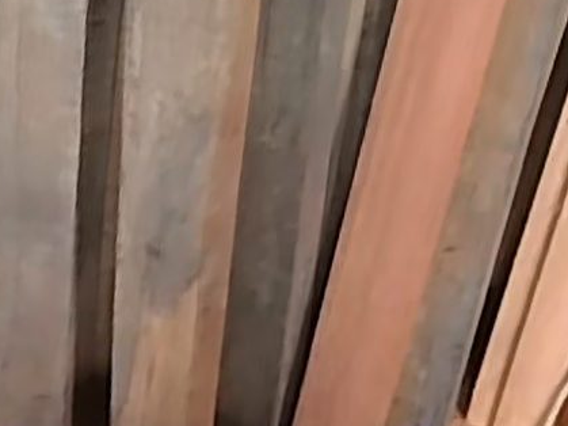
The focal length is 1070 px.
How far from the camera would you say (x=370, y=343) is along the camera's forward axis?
140.5cm

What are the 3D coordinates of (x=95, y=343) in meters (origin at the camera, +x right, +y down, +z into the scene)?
(-0.233, 0.162, 1.318)

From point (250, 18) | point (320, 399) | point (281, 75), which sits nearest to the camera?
point (250, 18)

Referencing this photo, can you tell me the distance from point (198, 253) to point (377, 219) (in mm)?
282

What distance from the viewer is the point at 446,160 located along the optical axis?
1.346 meters

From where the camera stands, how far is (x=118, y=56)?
111.3 cm

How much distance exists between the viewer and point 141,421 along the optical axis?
50.72 inches

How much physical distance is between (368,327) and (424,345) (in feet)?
0.297

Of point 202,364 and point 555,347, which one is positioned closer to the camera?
point 202,364

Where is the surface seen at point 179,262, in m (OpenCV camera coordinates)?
(-0.112, 0.053, 1.139)

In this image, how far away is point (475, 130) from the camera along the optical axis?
1.256 metres

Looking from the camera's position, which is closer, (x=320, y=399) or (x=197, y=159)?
(x=197, y=159)

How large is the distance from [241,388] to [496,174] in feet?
1.341

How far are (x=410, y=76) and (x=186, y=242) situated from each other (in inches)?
13.25

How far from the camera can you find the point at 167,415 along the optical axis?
4.248 ft

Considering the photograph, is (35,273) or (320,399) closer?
(35,273)

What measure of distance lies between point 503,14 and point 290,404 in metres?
0.558

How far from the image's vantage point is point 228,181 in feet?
3.648

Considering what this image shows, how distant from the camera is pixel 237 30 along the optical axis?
3.280 ft

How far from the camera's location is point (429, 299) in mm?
1305

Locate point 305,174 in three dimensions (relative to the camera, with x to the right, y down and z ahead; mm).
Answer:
(24, -44, 1200)

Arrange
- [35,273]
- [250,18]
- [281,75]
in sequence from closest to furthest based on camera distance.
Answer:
[250,18], [281,75], [35,273]

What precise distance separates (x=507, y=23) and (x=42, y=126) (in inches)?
21.18
